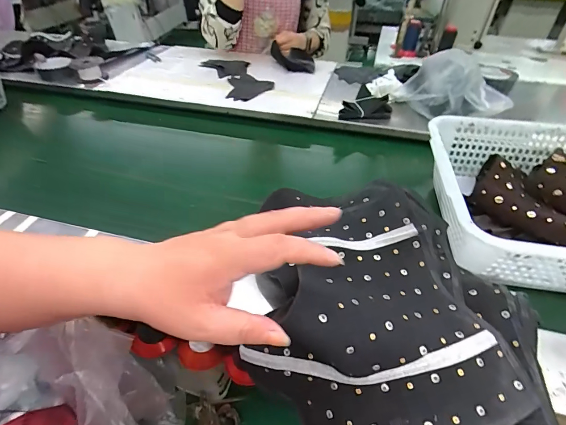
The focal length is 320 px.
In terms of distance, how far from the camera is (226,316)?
20.9 centimetres

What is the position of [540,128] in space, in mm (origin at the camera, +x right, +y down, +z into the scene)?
(427, -139, 533)

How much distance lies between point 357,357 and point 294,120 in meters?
0.553

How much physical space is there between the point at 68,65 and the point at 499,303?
1.011 metres

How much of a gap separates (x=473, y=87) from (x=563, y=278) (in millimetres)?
488

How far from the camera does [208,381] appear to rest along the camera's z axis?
896 millimetres

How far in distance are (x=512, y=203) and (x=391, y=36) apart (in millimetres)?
879

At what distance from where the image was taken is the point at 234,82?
85.6 centimetres

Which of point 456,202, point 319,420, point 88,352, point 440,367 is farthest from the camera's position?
point 88,352

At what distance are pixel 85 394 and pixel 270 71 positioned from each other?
0.831 meters

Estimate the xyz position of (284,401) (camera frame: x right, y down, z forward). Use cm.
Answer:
(0.4, 56.4, 96.4)

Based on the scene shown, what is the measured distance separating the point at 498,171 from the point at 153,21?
258.2cm

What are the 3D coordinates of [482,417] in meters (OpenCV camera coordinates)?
(0.163, 0.168, 0.263)

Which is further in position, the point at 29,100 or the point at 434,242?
the point at 29,100

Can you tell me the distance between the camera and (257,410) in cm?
95.6

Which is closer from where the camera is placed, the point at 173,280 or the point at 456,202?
the point at 173,280

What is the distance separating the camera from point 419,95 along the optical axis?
706mm

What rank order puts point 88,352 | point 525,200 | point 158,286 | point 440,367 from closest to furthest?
1. point 158,286
2. point 440,367
3. point 88,352
4. point 525,200

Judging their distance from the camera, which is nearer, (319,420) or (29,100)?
(319,420)

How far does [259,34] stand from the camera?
3.404 ft

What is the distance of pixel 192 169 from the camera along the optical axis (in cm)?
82.1

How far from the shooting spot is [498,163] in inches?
19.99

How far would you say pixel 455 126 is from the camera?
1.794ft
